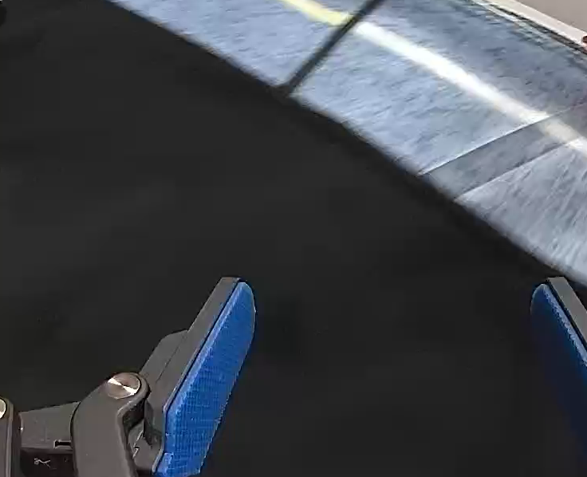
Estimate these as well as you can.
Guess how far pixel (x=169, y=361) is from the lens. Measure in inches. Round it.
It's roughly 4 inches from the lens.
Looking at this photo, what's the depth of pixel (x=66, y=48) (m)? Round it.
Roughly 0.23 meters.
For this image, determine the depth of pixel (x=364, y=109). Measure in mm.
Depth: 185 millimeters.
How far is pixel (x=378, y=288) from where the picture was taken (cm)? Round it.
Close to 16 centimeters.
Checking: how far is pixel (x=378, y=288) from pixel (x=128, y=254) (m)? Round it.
That's roughly 0.09 meters.
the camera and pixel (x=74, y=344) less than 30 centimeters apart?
Yes
